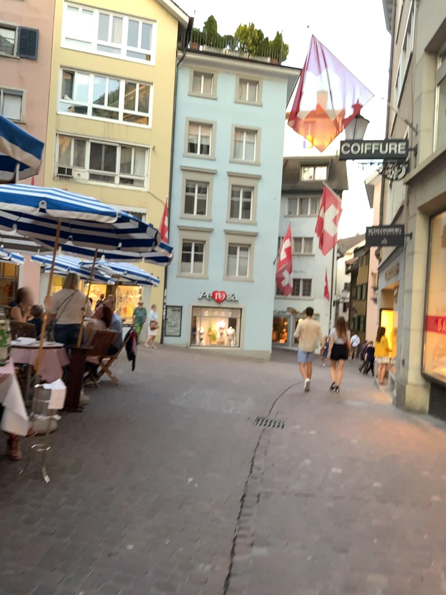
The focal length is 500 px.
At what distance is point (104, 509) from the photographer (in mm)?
3225

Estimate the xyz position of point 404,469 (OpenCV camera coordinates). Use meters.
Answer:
(1.66, 1.62, 4.52)

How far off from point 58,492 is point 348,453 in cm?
286

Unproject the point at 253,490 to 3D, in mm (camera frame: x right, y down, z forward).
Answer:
(243, 1555, 3877)

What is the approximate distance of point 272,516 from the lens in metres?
3.41

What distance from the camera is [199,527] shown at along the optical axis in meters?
3.12

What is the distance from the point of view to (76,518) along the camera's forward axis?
120 inches

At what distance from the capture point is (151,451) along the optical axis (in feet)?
15.1

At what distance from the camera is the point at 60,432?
487 centimetres

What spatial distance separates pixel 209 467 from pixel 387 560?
6.00ft

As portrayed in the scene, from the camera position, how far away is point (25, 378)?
3.50m

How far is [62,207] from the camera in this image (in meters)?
4.22

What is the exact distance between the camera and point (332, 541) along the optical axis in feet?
10.0

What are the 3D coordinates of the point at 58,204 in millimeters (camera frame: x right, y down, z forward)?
(-1375, -724, 4164)
